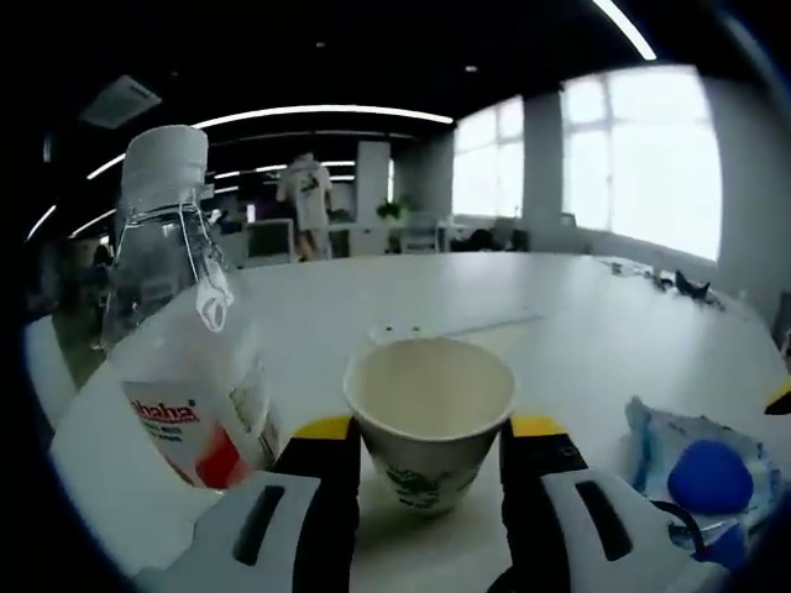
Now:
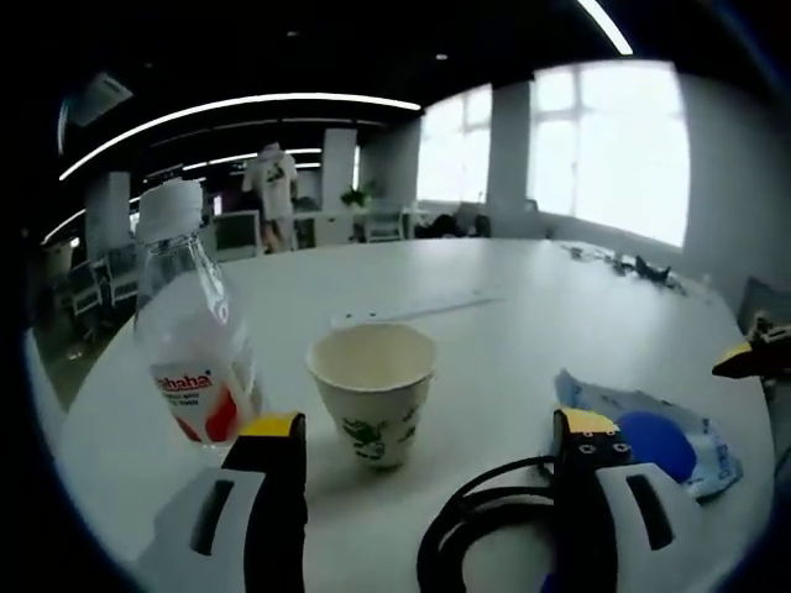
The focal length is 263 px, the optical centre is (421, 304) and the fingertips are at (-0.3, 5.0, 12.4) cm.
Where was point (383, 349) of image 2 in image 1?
[436, 372]
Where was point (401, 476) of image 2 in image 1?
[445, 529]
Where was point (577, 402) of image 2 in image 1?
[649, 431]
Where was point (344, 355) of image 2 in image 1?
[389, 379]
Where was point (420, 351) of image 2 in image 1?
[491, 377]
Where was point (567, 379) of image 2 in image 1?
[639, 407]
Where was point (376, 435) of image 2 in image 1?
[431, 485]
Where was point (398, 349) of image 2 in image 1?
[455, 372]
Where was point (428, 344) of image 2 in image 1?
[501, 367]
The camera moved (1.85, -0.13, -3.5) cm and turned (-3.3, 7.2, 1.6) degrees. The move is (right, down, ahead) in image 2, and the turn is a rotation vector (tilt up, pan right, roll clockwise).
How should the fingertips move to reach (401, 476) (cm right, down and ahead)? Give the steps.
Match in image 1: (445, 529)
Lens distortion: too large to triangulate
Depth ≈ 14.6 cm
Right of the camera ≈ -1.4 cm
Down from the camera ≈ 11.3 cm
From the fingertips = (right, down, depth) - fingertips = (-1.4, 11.3, 14.6) - (-0.3, 5.0, 12.4) = (-1.1, 6.3, 2.2) cm
Between the fingers? no
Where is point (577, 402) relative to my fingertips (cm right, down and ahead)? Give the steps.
Match in image 1: (649, 431)
Lens distortion: too large to triangulate
Depth ≈ 18.2 cm
Right of the camera ≈ 13.1 cm
Down from the camera ≈ 8.2 cm
From the fingertips = (right, down, depth) - fingertips = (13.1, 8.2, 18.2) - (-0.3, 5.0, 12.4) = (13.4, 3.2, 5.8) cm
Between the fingers? no
